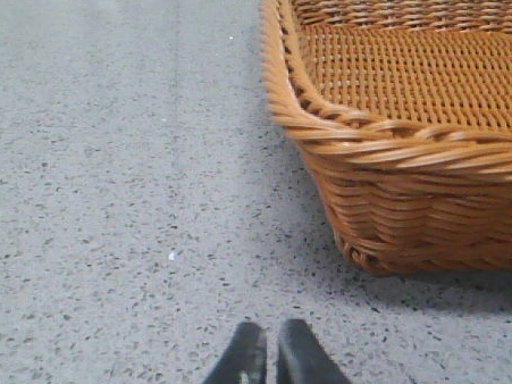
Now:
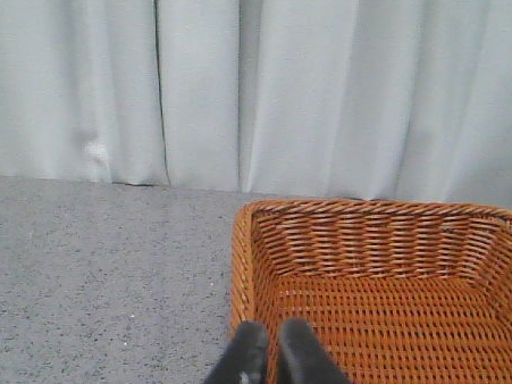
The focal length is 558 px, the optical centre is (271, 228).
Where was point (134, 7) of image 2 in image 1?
out of view
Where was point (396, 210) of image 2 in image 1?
out of view
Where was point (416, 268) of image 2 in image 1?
[457, 22]
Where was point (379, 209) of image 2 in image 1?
out of view
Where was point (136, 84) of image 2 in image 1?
out of view
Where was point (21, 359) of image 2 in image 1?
[27, 75]
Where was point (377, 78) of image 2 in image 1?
out of view
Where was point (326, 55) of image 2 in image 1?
out of view
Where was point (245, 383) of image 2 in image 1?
on the gripper
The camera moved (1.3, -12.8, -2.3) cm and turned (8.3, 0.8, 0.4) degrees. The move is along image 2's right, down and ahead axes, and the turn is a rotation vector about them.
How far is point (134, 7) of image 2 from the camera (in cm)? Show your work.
Same point in image 1: out of view, so can't triangulate
Estimated depth ≈ 54.1 cm
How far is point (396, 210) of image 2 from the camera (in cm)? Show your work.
Same point in image 1: out of view, so can't triangulate
Estimated depth ≈ 46.8 cm
